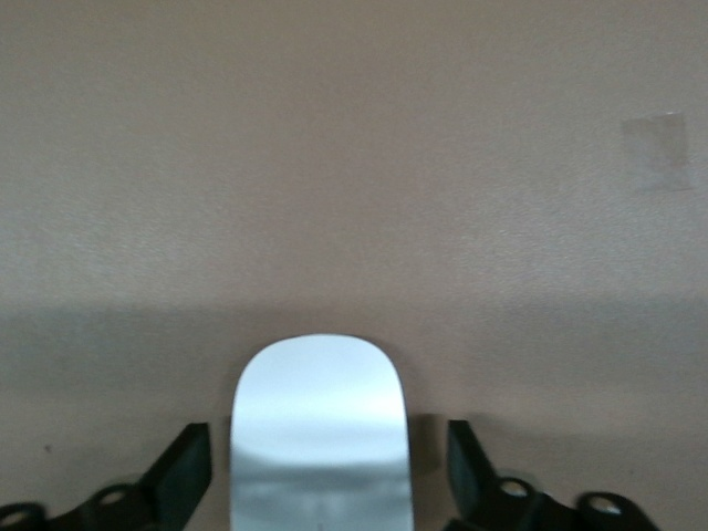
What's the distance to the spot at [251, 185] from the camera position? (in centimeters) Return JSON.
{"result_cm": 15.8}
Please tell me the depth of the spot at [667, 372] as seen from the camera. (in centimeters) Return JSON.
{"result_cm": 15.5}
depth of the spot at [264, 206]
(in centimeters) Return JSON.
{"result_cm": 15.8}
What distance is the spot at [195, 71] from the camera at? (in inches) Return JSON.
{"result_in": 6.3}
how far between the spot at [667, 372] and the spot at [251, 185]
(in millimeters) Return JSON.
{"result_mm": 167}
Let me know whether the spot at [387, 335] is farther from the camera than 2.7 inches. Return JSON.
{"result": true}
